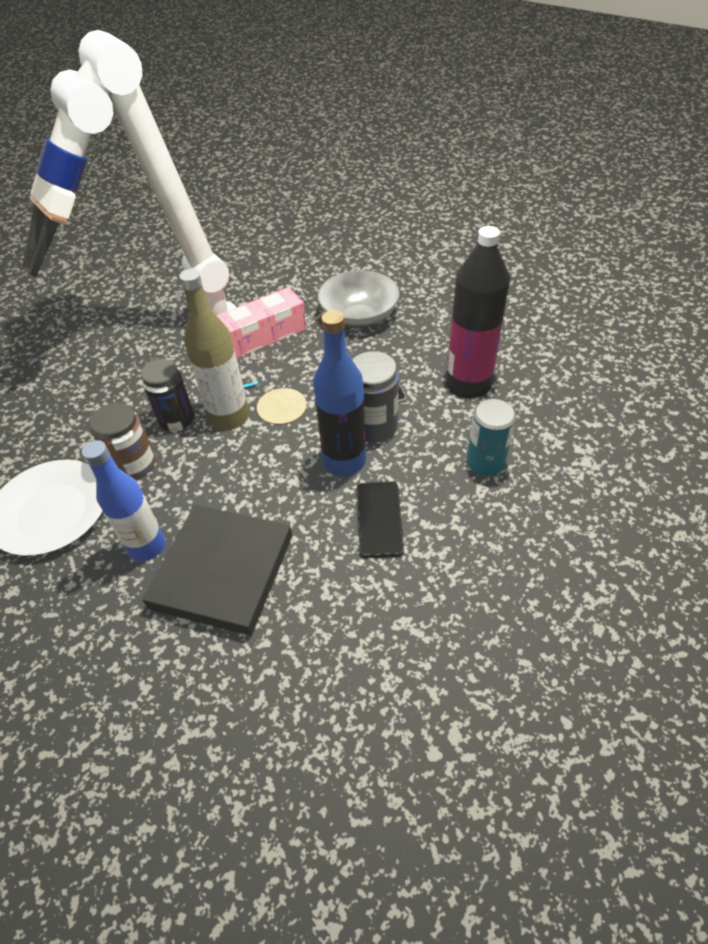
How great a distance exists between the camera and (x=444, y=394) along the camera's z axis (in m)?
1.183

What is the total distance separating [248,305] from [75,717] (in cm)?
81.3

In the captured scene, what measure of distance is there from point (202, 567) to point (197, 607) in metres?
0.066

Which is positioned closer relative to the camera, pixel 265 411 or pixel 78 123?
pixel 78 123

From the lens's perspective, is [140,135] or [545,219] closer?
[140,135]

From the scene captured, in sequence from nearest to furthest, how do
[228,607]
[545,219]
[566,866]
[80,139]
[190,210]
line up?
[566,866] → [228,607] → [80,139] → [190,210] → [545,219]

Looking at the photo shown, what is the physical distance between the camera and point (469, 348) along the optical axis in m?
1.083

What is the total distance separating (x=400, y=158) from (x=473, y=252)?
991mm

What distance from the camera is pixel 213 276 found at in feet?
3.991

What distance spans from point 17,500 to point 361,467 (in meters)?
0.581

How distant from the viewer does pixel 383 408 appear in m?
1.044

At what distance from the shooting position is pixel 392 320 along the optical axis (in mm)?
1331

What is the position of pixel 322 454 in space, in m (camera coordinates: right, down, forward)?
(-0.054, -0.029, 1.064)

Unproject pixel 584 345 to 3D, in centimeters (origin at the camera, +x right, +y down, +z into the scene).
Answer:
(46.3, -25.4, 125.5)

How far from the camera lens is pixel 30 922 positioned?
686 mm

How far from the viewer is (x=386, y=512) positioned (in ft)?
3.297

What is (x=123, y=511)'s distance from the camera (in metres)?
0.875
